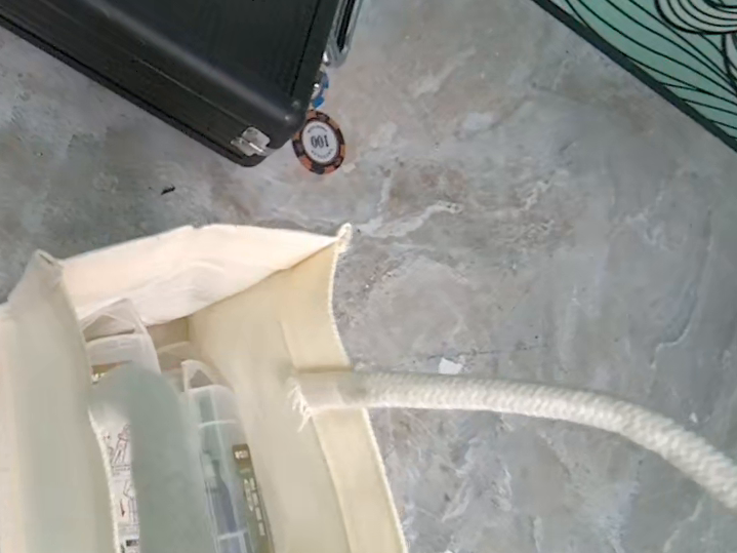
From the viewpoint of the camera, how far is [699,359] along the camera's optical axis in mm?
673

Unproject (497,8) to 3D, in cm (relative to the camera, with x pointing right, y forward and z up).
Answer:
(9.2, 61.9, 19.8)

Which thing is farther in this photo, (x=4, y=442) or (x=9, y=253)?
(x=9, y=253)

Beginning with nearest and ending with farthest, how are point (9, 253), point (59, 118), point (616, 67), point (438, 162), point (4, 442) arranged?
point (4, 442) → point (9, 253) → point (59, 118) → point (438, 162) → point (616, 67)

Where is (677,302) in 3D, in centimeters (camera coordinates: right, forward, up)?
(23.9, 67.1, -2.3)

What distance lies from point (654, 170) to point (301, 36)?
39.5 cm

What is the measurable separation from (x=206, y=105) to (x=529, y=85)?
31.8 cm

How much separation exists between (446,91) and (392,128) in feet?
0.21

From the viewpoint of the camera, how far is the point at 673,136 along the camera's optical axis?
722 millimetres

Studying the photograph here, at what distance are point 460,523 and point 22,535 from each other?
0.916 ft

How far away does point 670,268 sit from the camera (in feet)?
2.22

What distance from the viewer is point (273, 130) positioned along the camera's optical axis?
1.286 ft

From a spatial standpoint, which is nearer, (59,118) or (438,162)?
(59,118)

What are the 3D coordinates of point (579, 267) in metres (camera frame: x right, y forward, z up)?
(0.151, 0.604, 0.004)

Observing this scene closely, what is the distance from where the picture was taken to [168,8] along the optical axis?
1.179ft

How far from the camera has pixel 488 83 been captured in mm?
591

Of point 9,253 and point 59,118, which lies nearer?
point 9,253

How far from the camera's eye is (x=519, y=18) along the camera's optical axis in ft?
2.07

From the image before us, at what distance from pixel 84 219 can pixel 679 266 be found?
0.52 metres

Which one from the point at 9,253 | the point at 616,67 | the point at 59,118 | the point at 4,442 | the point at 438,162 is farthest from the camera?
the point at 616,67

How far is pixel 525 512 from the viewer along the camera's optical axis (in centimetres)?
50.4

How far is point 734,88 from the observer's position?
0.77 metres

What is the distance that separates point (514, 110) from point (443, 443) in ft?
0.86
